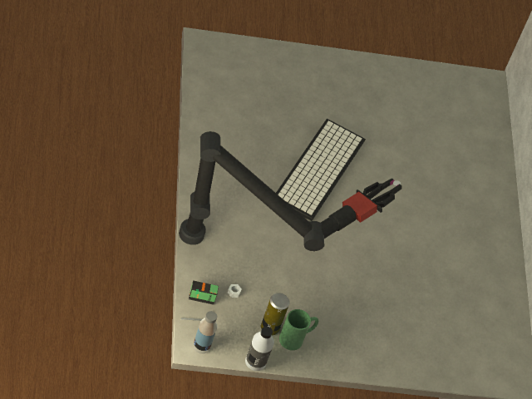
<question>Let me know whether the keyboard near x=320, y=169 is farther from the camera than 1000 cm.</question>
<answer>No.</answer>
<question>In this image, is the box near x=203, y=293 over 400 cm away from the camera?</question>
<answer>Yes.</answer>
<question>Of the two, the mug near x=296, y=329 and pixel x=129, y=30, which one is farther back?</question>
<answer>Pixel x=129, y=30, it's more distant.</answer>
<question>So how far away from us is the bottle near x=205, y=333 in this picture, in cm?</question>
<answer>Around 523 cm.</answer>
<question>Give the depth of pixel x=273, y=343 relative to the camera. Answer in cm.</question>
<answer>About 524 cm from the camera.</answer>
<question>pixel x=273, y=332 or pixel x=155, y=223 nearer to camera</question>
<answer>Pixel x=273, y=332, it seems.</answer>
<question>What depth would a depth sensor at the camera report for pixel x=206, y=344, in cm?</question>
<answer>The depth is 528 cm.</answer>
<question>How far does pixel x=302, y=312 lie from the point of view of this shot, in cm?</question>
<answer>I'd say 534 cm.</answer>
